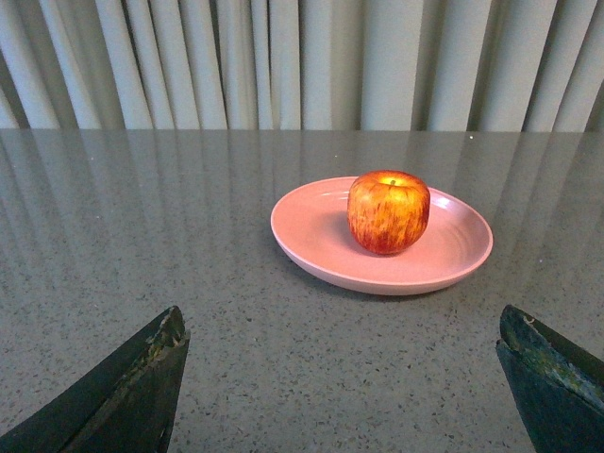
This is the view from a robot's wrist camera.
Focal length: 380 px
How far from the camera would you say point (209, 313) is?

Around 27.2cm.

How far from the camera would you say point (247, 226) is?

Around 38.7cm.

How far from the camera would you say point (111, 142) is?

Around 64.9cm.

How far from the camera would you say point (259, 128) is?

Around 72.1cm.

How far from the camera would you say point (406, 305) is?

Around 28.1cm.

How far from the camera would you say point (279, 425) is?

Around 19.8cm.

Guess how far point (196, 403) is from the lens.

It's roughly 20.8cm from the lens.

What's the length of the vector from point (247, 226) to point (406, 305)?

It comes to 18.1cm.

